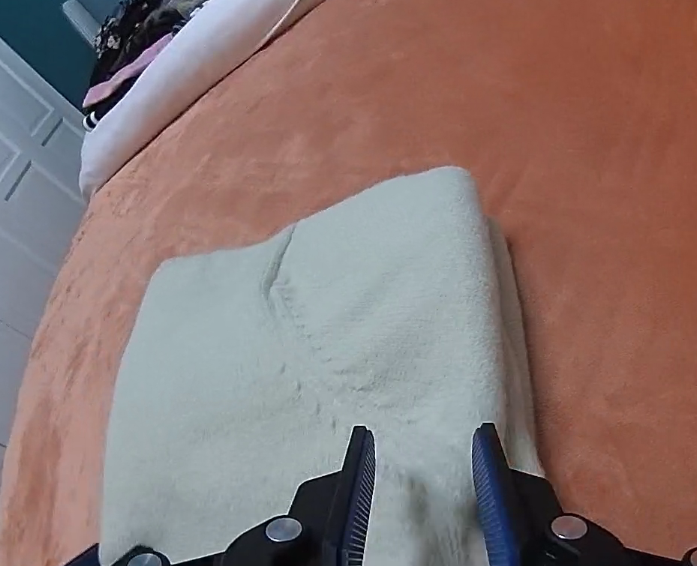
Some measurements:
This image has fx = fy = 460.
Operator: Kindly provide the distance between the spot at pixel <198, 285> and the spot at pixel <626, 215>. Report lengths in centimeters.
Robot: 25 centimeters
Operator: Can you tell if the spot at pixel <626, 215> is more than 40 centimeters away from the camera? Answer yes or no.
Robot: no
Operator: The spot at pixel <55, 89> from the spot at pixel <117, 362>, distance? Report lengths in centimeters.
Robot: 207 centimeters
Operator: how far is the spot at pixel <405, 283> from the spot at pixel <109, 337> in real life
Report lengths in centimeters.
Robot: 46 centimeters
